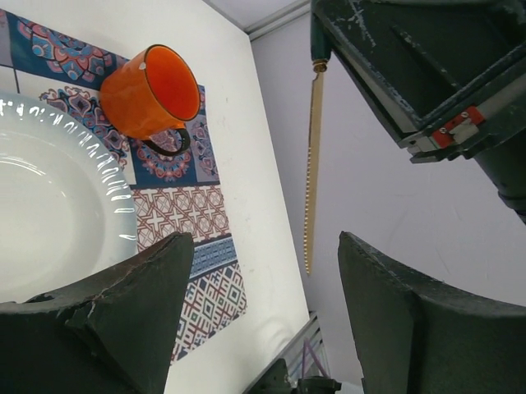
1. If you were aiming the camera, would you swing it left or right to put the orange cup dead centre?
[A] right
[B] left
B
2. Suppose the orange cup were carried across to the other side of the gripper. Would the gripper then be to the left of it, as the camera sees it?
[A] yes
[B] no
A
